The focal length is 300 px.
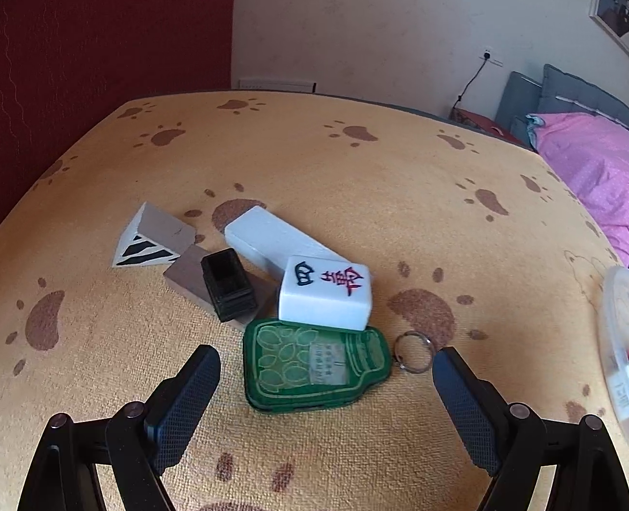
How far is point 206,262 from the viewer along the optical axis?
12.8cm

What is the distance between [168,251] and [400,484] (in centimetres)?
17.5

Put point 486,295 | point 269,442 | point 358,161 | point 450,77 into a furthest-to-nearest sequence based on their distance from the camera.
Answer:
point 450,77 > point 358,161 > point 486,295 > point 269,442

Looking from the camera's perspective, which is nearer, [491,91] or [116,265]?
[116,265]

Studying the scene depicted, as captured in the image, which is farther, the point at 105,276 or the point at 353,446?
the point at 105,276

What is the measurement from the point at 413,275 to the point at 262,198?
0.402ft

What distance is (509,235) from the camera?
233 millimetres

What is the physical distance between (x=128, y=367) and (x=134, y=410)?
7.1cm

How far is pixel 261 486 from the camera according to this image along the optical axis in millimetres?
96

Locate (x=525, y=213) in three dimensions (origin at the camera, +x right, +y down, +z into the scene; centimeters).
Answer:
(23.4, -5.0, 26.8)

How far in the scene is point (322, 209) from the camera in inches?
8.60

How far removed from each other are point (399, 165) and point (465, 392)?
24.6cm

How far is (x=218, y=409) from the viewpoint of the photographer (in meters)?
0.117

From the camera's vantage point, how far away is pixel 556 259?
0.731ft

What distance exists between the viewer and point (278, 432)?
0.375ft

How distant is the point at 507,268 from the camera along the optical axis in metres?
0.203

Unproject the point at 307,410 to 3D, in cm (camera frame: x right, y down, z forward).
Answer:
(-0.4, 6.7, 11.6)

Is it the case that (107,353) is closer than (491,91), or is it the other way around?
(107,353)

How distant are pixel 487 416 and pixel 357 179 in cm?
21.8

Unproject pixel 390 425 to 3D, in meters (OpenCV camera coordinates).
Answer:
(0.035, 0.080, 0.120)

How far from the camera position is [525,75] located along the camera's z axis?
3.918ft

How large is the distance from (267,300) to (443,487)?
0.426 feet

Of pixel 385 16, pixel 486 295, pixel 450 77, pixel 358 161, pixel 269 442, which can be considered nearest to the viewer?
pixel 269 442
